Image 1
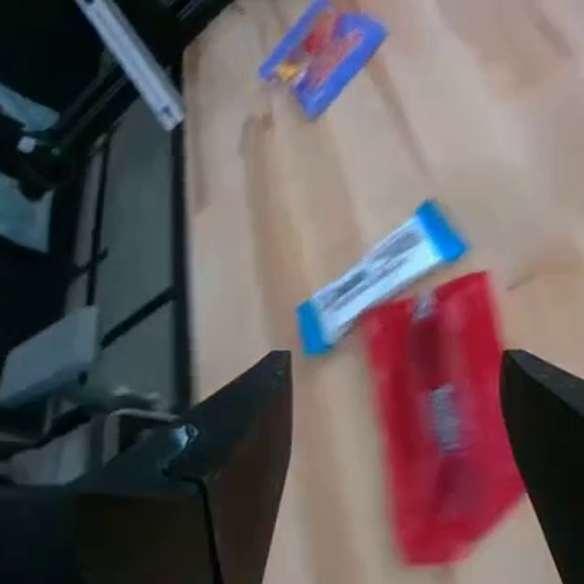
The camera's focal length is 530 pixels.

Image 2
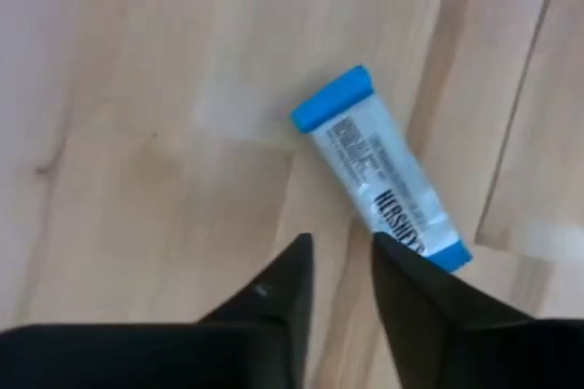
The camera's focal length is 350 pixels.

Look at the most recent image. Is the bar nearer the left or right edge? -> right
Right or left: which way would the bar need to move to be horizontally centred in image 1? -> left
